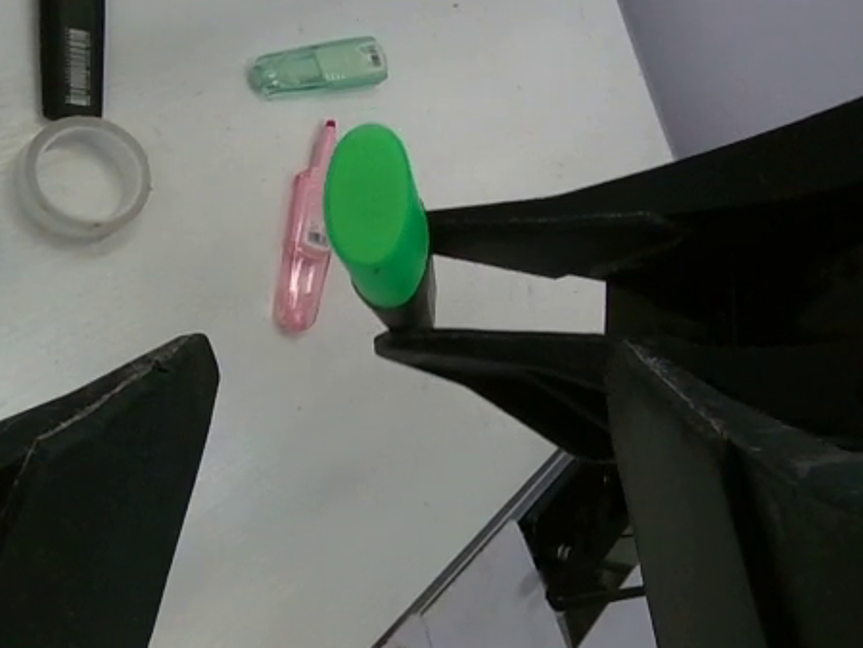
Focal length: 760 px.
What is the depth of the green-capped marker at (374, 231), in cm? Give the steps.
True span ≈ 1.8 cm
Edge pixels: (333, 244), (425, 216)
Span in the image = √((425 − 333)² + (244 − 216)²) = 96 px
Depth = focal length × true span / span in the image = 760 × 1.8 / 96 = 14.2 cm
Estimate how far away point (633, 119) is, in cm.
63.1
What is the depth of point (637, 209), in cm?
18.2
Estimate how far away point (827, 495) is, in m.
0.07
